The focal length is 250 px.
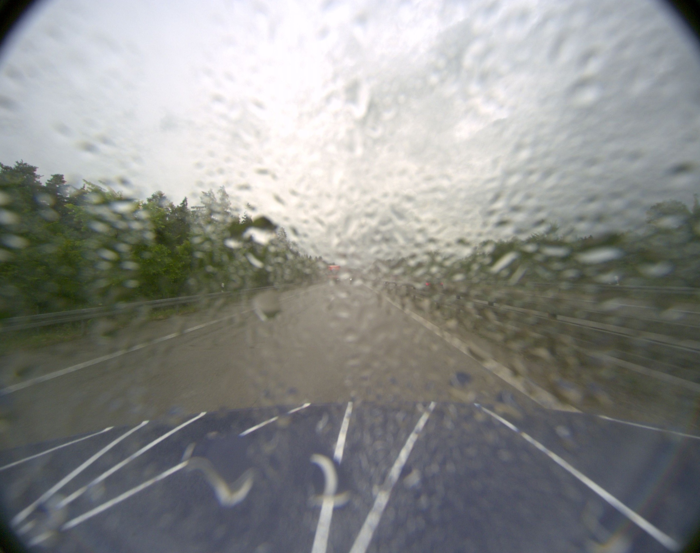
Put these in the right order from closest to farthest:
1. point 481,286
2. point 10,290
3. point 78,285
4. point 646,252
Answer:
1. point 10,290
2. point 78,285
3. point 646,252
4. point 481,286

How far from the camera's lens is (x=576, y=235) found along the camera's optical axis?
21.3 m

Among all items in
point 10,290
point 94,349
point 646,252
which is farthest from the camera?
point 646,252

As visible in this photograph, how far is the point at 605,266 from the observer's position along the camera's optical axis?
61.5ft

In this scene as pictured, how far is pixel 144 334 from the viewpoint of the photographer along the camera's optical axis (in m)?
7.88

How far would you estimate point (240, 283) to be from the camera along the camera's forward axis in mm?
24965

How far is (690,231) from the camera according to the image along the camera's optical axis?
46.0 feet

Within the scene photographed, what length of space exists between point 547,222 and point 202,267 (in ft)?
102

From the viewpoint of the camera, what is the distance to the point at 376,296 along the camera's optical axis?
1879 centimetres

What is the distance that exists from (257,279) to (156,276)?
15.5 m

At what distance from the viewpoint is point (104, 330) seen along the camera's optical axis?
9374 millimetres

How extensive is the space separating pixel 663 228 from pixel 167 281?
29526 mm

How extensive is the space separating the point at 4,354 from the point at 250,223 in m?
71.6

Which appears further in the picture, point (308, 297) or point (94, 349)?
point (308, 297)

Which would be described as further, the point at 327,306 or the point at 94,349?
the point at 327,306

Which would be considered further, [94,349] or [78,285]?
[78,285]

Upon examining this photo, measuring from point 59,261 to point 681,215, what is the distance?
30.8 metres

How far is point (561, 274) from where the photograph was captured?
2276 cm

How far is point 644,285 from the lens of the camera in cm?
1415

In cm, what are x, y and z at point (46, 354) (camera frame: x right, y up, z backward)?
(-759, -186, -611)

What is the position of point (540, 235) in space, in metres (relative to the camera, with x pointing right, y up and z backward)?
(18.80, 4.39, -24.46)

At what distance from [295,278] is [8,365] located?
42.2m

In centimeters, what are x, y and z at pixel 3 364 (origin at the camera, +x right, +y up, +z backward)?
(-747, -183, -528)
